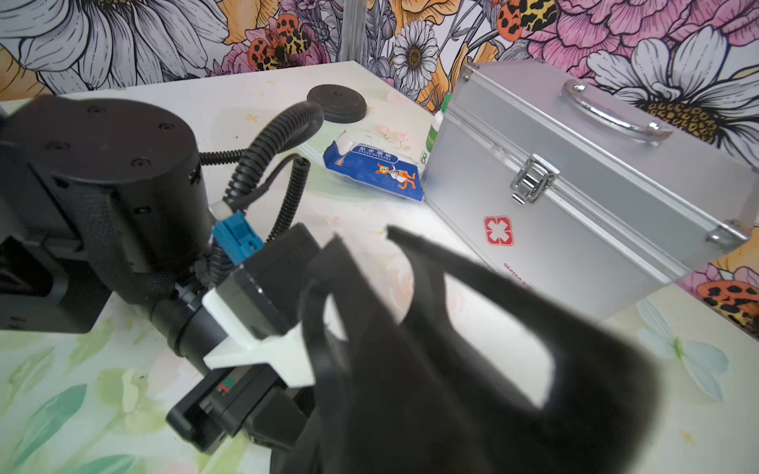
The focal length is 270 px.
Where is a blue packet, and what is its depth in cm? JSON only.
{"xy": [365, 163], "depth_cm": 35.7}
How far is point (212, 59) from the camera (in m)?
0.522
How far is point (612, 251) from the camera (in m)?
0.225
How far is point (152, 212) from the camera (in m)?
0.126
